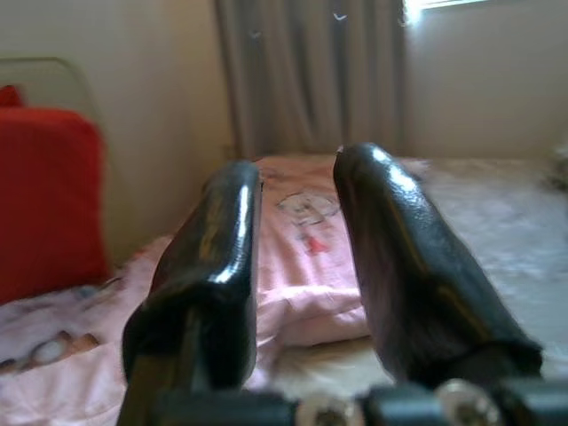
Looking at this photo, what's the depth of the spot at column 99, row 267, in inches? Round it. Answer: 35 in.
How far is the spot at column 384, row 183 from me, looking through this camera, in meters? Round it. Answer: 0.07 m.
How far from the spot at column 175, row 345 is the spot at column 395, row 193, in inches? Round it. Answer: 2 in.
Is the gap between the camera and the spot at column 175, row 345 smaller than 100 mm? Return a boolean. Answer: True
